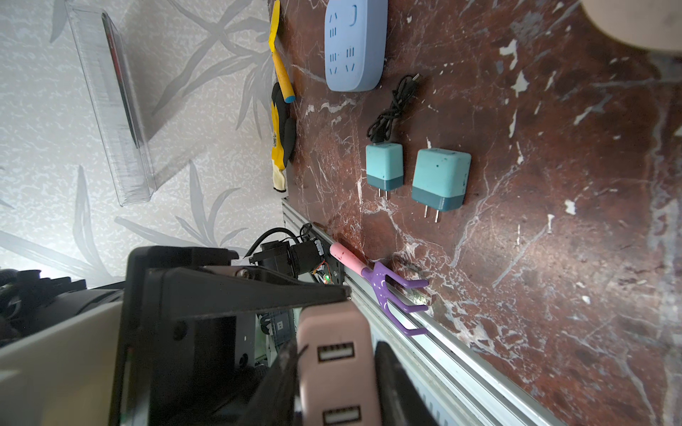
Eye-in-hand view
Q: How much further from the lens than the blue power strip located at (356, 44) is the surface at (421, 362)? Reply in plain English.
A: In this image, the surface at (421, 362) is behind the blue power strip located at (356, 44) by roughly 4.2cm.
Q: Give me the range from the camera to the surface at (368, 357). Reply in plain English.
A: The surface at (368, 357) appears at a camera distance of 8.0cm.
Q: Measure the straight-line distance from the surface at (236, 138) to the blue power strip located at (356, 44). Reply in plain English.
A: The direct distance between the surface at (236, 138) and the blue power strip located at (356, 44) works out to 54.0cm.
Q: What's the range from the camera to the surface at (298, 127)? Reply in plain English.
A: The distance from the camera to the surface at (298, 127) comes out to 54.6cm.
